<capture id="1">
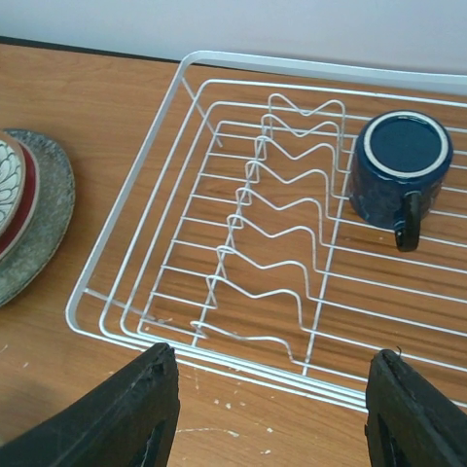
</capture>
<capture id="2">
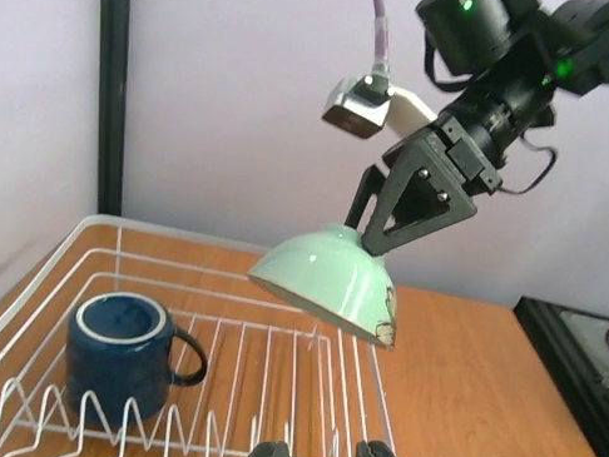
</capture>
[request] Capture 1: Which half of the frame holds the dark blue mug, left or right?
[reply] Right.
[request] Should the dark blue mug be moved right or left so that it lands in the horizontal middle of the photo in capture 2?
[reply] Right.
